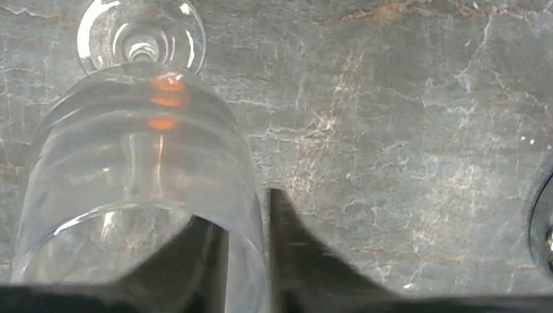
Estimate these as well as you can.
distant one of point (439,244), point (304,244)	Point (439,244).
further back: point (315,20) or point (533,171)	Point (533,171).
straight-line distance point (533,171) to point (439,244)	7.9cm.
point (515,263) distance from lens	36.5cm.
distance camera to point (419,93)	29.6cm.
